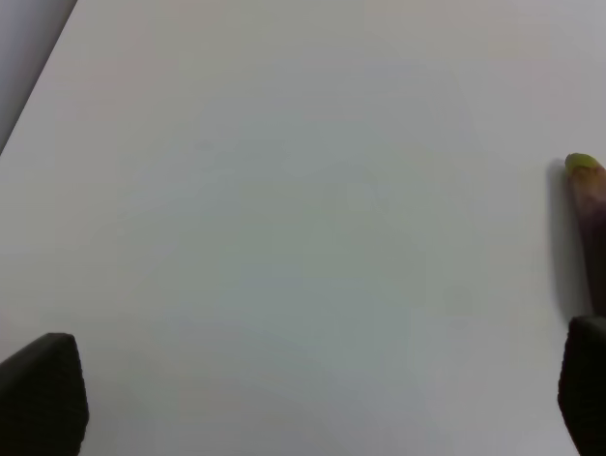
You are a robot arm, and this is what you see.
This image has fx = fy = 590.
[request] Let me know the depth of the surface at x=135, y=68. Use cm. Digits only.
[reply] 50
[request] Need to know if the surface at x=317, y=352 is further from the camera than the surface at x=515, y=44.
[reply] No.
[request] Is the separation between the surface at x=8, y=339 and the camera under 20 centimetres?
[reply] No.
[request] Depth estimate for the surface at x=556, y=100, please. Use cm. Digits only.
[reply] 50
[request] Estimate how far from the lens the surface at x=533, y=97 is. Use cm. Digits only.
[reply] 50
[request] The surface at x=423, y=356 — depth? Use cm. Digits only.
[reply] 38
